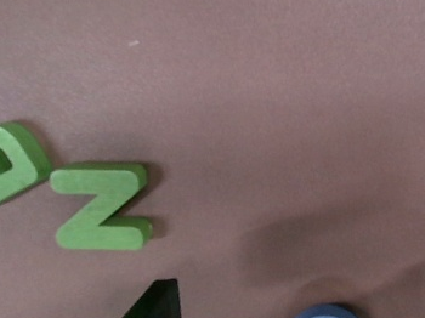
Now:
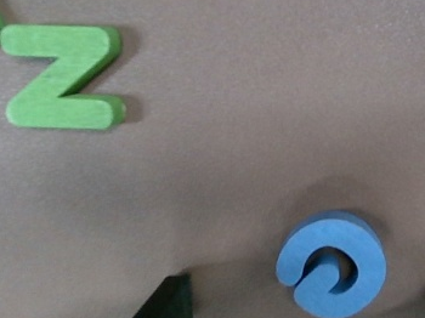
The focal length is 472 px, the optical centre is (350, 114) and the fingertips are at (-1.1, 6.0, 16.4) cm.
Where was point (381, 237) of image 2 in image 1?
out of view
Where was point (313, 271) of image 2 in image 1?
out of view
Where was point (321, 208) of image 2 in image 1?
[315, 302]
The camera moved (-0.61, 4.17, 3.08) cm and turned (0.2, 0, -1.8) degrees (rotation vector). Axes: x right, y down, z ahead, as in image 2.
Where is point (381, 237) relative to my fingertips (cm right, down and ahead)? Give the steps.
Same point in image 1: out of view, so can't triangulate
Estimated depth: about 14.5 cm
Right of the camera = (x - centre x) * depth / focal length = (381 - 350) * 14.5 / 472 = 1.0 cm
Down from the camera = (y - centre y) * depth / focal length = (237 - 114) * 14.5 / 472 = 3.8 cm
Offset = (right, down, depth) - fingertips = (1.0, 3.8, 14.5) - (-1.1, 6.0, 16.4) = (2.1, -2.2, -1.9) cm
If I closed now, would that point be between the fingertips? no
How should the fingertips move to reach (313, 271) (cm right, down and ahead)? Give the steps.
Same point in image 1: out of view, so can't triangulate
Estimated depth: about 13.9 cm
Right of the camera = (x - centre x) * depth / focal length = (313 - 350) * 13.9 / 472 = -1.1 cm
Down from the camera = (y - centre y) * depth / focal length = (271 - 114) * 13.9 / 472 = 4.6 cm
Offset = (right, down, depth) - fingertips = (-1.1, 4.6, 13.9) - (-1.1, 6.0, 16.4) = (0.0, -1.4, -2.5) cm
If I closed now, would that point be between the fingertips? maybe
